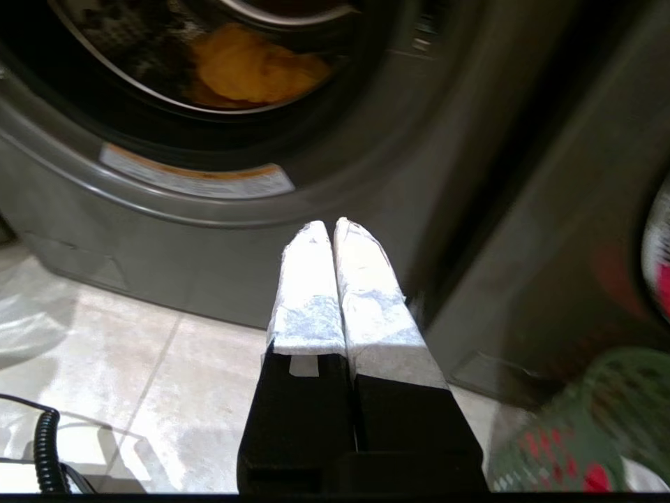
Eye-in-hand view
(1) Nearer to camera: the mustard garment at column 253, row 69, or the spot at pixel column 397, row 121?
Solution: Should be the spot at pixel column 397, row 121.
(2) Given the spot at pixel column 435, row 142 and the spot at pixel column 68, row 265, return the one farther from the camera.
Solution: The spot at pixel column 68, row 265.
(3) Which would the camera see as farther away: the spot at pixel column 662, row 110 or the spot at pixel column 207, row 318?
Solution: The spot at pixel column 207, row 318, it's more distant.
